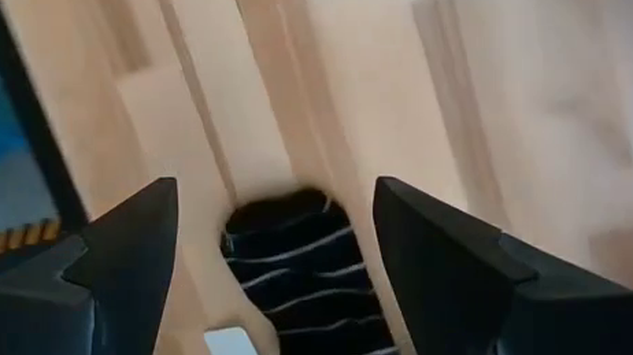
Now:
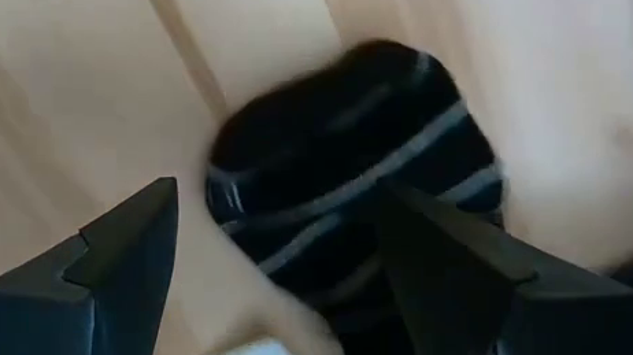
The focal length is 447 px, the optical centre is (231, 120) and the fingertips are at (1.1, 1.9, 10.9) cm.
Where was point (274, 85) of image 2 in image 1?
[261, 198]
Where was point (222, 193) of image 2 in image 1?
[225, 243]
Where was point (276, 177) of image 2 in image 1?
[254, 241]
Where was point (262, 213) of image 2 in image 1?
[244, 258]
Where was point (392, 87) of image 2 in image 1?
[313, 214]
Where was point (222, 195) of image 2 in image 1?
[225, 243]
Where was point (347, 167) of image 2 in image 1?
[291, 244]
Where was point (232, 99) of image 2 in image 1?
[240, 199]
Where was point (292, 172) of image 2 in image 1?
[261, 240]
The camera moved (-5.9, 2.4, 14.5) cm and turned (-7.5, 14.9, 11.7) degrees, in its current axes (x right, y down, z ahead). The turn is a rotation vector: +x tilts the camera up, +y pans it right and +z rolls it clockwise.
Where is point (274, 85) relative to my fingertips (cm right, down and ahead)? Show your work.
Match in image 1: (261, 198)
Lens distortion: small
Corrected for the turn = (261, 198) rotated by (7.5, -14.9, -11.7) degrees = (154, 144)
Parallax in x = 154 − 274 = -120 px
Pixels from centre = 154 − 231 = -77 px
Depth = (focal length × move right − pixels from centre × move ahead) ÷ parallax = (447 × (-5.9) − (-77) × 14.5) ÷ (-120) = (-2637.3 − (-1116.5)) ÷ (-120) = -1520.8 ÷ (-120) = 12.7 cm
Right of the camera = (x − centre x) × depth ÷ focal length = (274 − 231) × 12.7 ÷ 447 = 1.2 cm
Down from the camera = (y − centre y) × depth ÷ focal length = (85 − 120) × 12.7 ÷ 447 = -1.0 cm
From the fingertips = (right, down, depth) − fingertips = (1.2, -1.0, 12.7) − (1.1, 1.9, 10.9) = (0.1, -2.9, 1.8) cm
Between the fingers? no
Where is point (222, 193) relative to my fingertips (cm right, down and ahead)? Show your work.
Match in image 1: (225, 243)
Lens distortion: small
Corrected for the turn = (225, 243) rotated by (7.5, -14.9, -11.7) degrees = (128, 195)
Parallax in x = 128 − 222 = -94 px
Pixels from centre = 128 − 231 = -103 px
Depth = (focal length × move right − pixels from centre × move ahead) ÷ parallax = (447 × (-5.9) − (-103) × 14.5) ÷ (-94) = (-2637.3 − (-1493.5)) ÷ (-94) = -1143.8 ÷ (-94) = 12.2 cm
Right of the camera = (x − centre x) × depth ÷ focal length = (222 − 231) × 12.2 ÷ 447 = -0.2 cm
Down from the camera = (y − centre y) × depth ÷ focal length = (193 − 120) × 12.2 ÷ 447 = 2.0 cm
From the fingertips = (right, down, depth) − fingertips = (-0.2, 2.0, 12.2) − (1.1, 1.9, 10.9) = (-1.3, 0.1, 1.3) cm
Between the fingers? maybe
